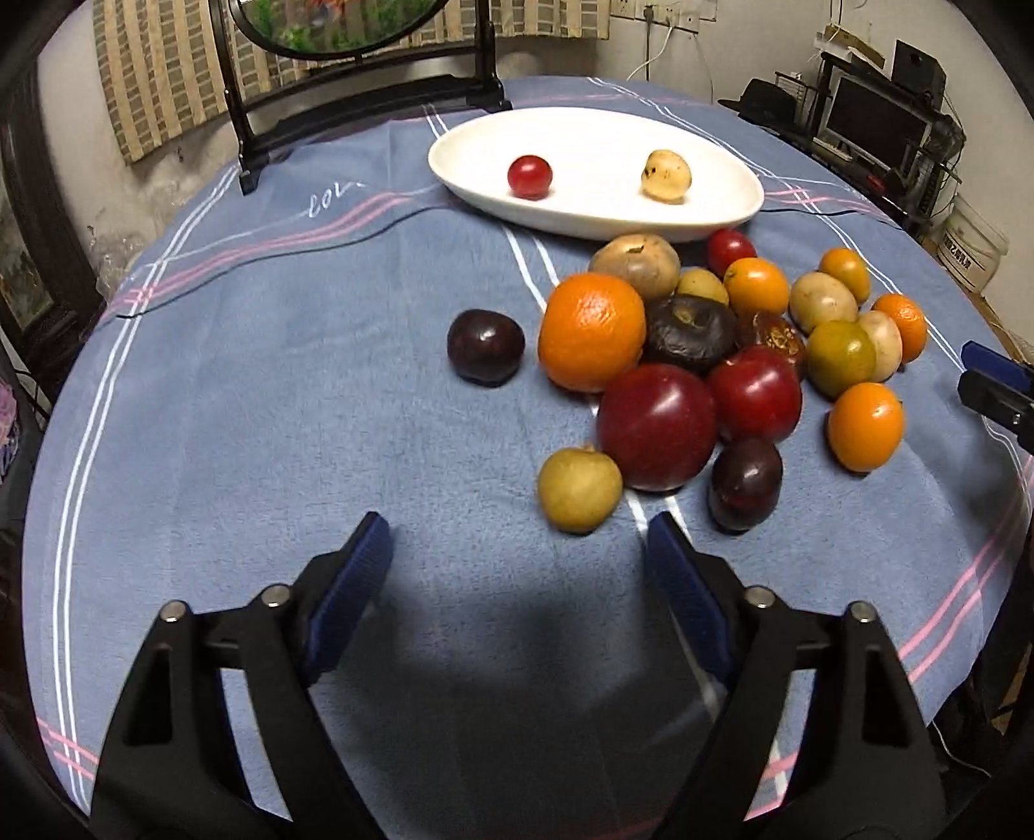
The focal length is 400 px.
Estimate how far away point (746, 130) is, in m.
0.398
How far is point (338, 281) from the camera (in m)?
0.207
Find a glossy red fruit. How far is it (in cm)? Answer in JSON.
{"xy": [654, 421], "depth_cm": 11.4}
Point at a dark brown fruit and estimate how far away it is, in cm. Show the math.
Location: (486, 342)
Edges: (447, 338), (522, 356)
Apparent span = √((522 − 447)² + (356 − 338)²) = 77 px
Actual span ≈ 3.1 cm
Distance from the camera = focal length × actual span ÷ apparent span = 400 × 3.1 ÷ 77 = 16.1 cm
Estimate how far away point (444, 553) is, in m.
0.122
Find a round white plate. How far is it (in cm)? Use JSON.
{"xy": [594, 150], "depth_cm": 30.5}
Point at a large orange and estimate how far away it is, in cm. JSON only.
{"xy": [594, 322], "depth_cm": 13.1}
